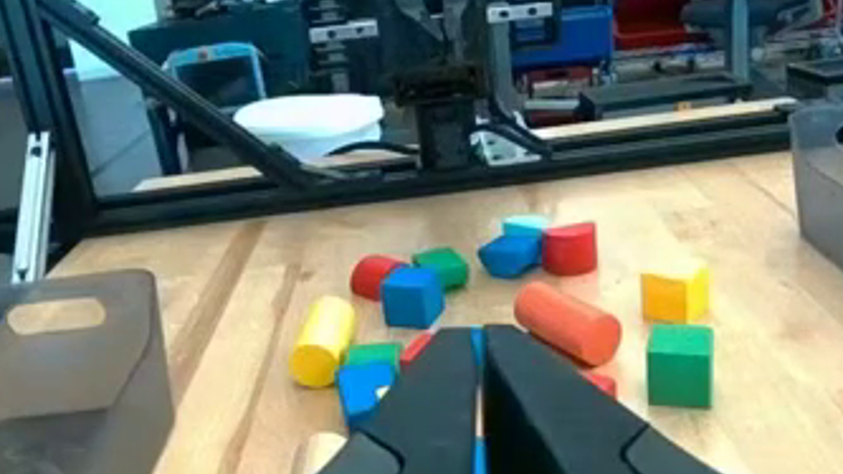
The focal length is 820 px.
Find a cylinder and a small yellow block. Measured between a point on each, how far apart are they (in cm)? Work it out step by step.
Cylinder: pixel (330, 318), depth ≈ 49.0 cm
Small yellow block: pixel (679, 285), depth ≈ 46.9 cm
Offset in the image plane ≈ 20.3 cm
Depth offset = 49.0 − 46.9 = 2.1 cm
Distance = √(offset in the image plane² + depth offset²) = √(20.3² + 2.1²) = 20.4 cm
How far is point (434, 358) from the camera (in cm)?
9.4
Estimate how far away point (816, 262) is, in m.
0.527
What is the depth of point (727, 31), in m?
3.129
